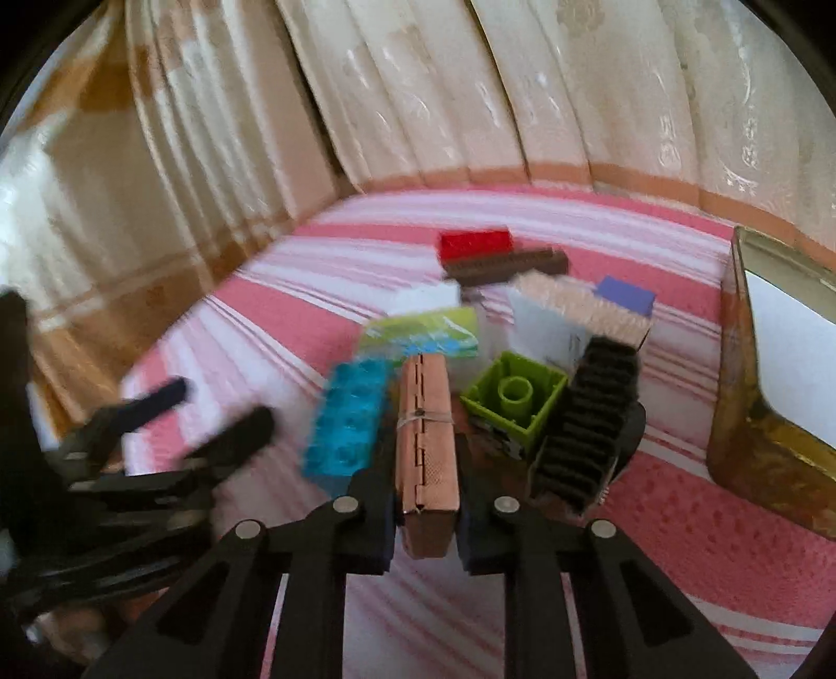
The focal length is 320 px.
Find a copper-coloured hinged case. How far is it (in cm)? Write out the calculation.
Location: (426, 444)
Endpoints: (395, 458), (455, 454)
Span in pixels = √((455 − 395)² + (458 − 454)²) = 60 px
Physical span ≈ 1.8 cm
Distance from the camera = focal length × physical span / span in pixels = 320 × 1.8 / 60 = 9.6 cm
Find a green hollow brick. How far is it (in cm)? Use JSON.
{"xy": [515, 405], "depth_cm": 11.3}
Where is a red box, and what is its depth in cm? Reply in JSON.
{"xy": [473, 243], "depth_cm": 25.2}
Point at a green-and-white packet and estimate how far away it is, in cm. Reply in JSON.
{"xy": [424, 332], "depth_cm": 18.2}
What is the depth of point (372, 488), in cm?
8.5
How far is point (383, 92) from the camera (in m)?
0.38
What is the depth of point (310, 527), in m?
0.07
